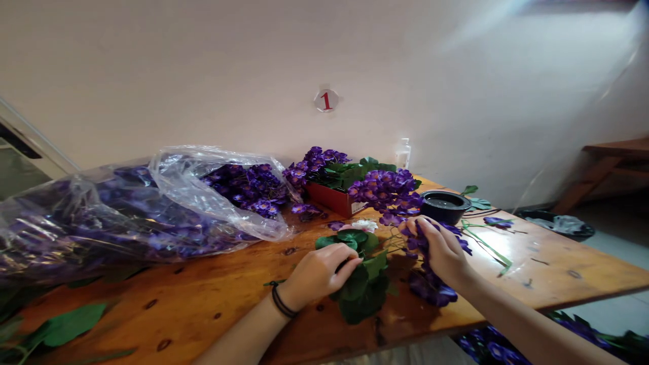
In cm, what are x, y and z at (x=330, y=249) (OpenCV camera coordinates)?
(1.1, 13.2, 23.7)

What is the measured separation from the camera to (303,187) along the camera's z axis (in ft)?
2.012

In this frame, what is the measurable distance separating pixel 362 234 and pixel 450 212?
266mm

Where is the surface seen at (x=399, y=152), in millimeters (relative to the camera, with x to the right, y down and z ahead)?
(371, -199, 780)

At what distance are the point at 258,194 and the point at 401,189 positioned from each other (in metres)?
0.478

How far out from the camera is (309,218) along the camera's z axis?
50.2 cm

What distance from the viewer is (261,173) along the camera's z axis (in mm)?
631

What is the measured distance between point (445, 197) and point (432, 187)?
198 mm

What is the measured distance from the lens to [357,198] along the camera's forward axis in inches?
15.38

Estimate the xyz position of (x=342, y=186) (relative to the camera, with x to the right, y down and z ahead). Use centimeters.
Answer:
(6.0, 1.4, 49.8)

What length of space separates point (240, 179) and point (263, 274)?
0.409m

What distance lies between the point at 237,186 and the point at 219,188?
55 millimetres

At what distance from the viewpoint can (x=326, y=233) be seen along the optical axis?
0.432 m

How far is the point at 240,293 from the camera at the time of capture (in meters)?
0.299

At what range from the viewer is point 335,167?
574mm

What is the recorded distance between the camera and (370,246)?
0.294 metres

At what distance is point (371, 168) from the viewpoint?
0.463m

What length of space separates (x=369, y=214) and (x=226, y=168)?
0.542m
